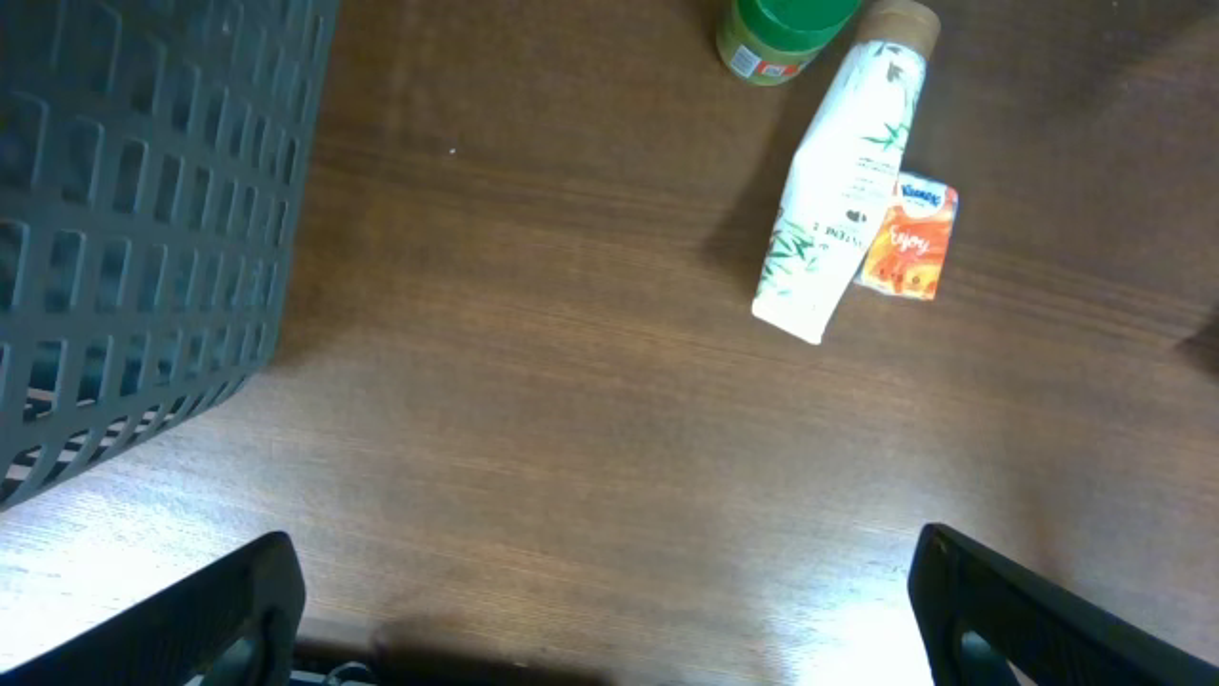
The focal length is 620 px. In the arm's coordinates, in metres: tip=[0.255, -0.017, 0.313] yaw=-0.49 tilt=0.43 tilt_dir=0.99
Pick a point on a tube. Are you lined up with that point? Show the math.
Tube: at (835, 201)
Going straight down, the gripper lands at: (589, 382)
Offset right in the picture ≈ 0.153 m
Offset up in the picture ≈ 0.119 m
Picture right, in the arm's axes = (cos(yaw), sin(yaw)) = (cos(-0.49), sin(-0.49)) = (0.882, -0.471)
Picture up, in the arm's axes = (-sin(yaw), cos(yaw)) = (0.471, 0.882)
Move = offset right × picture right + offset up × picture up = 0.153 × (0.882, -0.471) + 0.119 × (0.471, 0.882) = (0.191, 0.033) m
Goal = tip + move = (0.255, -0.017) + (0.191, 0.033) = (0.446, 0.016) m
Distance to move = √(0.191² + 0.033²) = 0.194 m
Lined up (within 0.02 m)? 0.194 ≥ 0.02, so no
